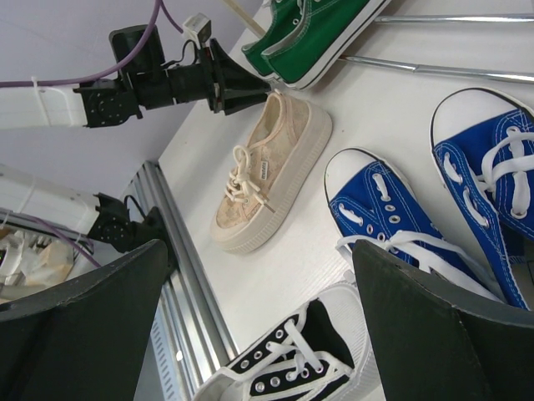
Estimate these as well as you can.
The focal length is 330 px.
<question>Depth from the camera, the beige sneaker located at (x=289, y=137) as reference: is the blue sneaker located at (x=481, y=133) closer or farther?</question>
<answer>closer</answer>
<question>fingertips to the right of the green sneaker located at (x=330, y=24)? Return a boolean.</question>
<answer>false</answer>
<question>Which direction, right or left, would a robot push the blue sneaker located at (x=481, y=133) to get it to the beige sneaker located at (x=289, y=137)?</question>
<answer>left</answer>
